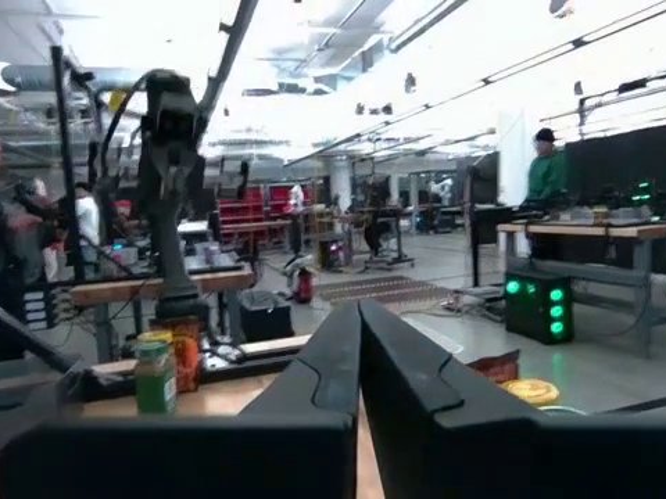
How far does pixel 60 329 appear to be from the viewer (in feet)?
6.484

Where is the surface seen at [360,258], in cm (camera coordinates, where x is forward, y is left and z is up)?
(621.0, -35.8, -12.2)

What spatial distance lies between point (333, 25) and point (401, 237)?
9.221ft

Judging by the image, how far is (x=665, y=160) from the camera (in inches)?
138.59

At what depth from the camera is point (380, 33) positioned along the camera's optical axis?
16.378ft

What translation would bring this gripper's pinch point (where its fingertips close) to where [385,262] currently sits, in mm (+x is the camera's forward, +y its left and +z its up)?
(5884, -669, -154)

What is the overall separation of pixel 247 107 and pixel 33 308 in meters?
4.351

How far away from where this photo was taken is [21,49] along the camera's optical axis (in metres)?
4.176

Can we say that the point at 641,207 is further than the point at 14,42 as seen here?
No

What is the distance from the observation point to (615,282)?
3144mm

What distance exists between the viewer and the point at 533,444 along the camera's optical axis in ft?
0.136

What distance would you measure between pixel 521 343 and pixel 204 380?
10.429 ft

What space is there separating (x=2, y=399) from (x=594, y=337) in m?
3.725

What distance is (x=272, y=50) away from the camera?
5172 millimetres

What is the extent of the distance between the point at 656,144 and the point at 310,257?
3.781 metres

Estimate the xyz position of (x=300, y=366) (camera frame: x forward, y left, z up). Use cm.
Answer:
(7.2, 0.5, -1.9)

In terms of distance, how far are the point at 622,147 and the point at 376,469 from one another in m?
4.163

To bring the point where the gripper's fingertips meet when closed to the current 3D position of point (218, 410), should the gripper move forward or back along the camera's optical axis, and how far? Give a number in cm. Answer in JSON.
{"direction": "forward", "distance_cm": 52.8}

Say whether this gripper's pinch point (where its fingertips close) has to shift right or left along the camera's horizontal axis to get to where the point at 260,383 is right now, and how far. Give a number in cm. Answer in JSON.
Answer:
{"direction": "left", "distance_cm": 12.4}

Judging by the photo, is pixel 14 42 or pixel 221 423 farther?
pixel 14 42

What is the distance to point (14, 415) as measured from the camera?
53.4cm

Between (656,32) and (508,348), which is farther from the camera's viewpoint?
(656,32)

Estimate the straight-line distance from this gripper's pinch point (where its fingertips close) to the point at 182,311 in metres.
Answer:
0.658

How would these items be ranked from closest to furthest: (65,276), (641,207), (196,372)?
1. (196,372)
2. (65,276)
3. (641,207)

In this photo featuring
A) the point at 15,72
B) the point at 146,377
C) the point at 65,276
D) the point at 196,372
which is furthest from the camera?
the point at 15,72

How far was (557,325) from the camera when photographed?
3.381 m

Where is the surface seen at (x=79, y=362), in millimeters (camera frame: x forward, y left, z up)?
(649, 379, -169)
